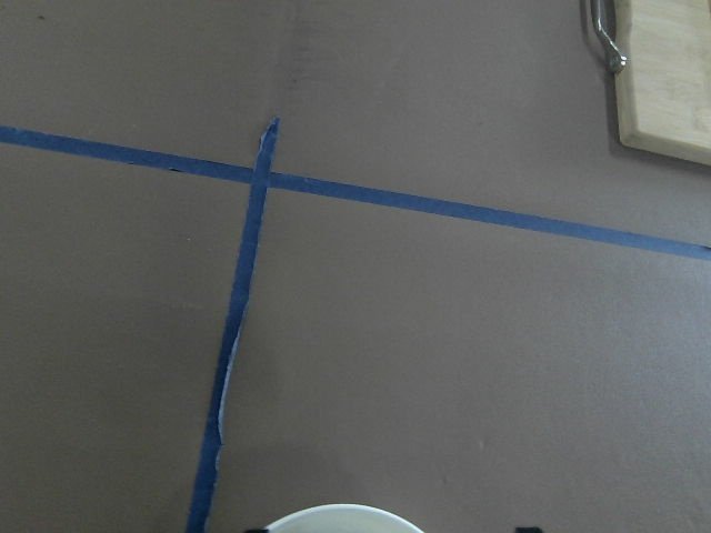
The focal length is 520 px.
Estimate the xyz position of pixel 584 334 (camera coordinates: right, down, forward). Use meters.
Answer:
(0.136, 0.039, 0.307)

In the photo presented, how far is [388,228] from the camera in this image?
11.92 inches

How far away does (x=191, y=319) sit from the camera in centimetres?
26.7

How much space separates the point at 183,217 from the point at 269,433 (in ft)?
0.406

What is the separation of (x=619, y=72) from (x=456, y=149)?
14.6cm

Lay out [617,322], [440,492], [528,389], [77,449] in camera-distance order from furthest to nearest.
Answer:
[617,322], [528,389], [440,492], [77,449]

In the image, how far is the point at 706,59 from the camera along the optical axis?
0.372 metres

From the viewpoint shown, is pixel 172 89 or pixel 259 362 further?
pixel 172 89

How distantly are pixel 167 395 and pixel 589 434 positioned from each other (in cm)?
22.8

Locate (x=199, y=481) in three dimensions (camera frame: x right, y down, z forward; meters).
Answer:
(-0.074, 0.101, 0.246)

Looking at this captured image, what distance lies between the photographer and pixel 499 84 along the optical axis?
1.146 ft

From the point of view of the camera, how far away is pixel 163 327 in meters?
0.263

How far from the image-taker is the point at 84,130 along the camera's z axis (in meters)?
0.285

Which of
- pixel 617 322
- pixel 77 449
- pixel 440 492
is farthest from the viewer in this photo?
pixel 617 322

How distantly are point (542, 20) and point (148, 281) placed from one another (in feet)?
1.065

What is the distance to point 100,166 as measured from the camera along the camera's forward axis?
281mm

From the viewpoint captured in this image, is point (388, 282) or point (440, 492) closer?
point (440, 492)

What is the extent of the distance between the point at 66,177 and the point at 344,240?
0.503 ft

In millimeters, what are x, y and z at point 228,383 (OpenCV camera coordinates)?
(-64, 58, 260)

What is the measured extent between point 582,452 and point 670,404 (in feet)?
0.221

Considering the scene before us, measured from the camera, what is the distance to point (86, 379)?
24.9 cm

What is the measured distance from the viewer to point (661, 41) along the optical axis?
37.0 cm

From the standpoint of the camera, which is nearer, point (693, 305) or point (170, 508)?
point (170, 508)
